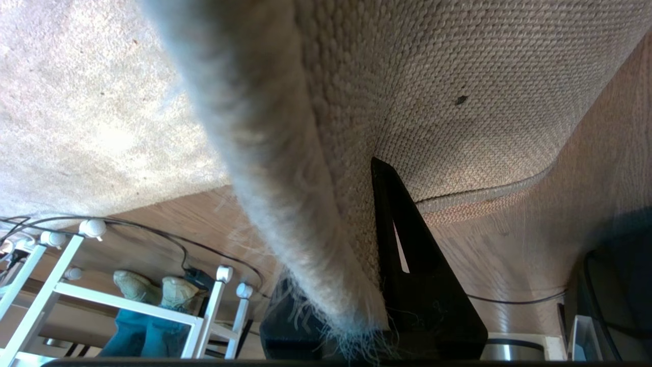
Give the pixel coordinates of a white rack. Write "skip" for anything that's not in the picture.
(50, 290)
